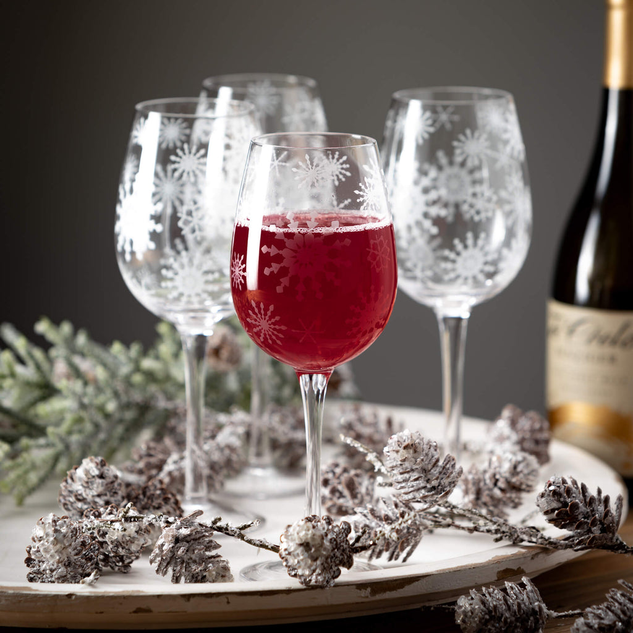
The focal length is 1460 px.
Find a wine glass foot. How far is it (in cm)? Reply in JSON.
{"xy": [282, 572], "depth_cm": 77.3}
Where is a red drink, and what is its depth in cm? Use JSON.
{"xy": [314, 286], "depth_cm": 72.1}
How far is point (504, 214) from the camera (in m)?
0.888
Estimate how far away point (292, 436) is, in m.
1.012
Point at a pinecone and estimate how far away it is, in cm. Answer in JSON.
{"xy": [581, 512], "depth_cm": 72.0}
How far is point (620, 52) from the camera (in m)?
1.043
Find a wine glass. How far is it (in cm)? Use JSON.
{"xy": [313, 266], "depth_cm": 71.9}
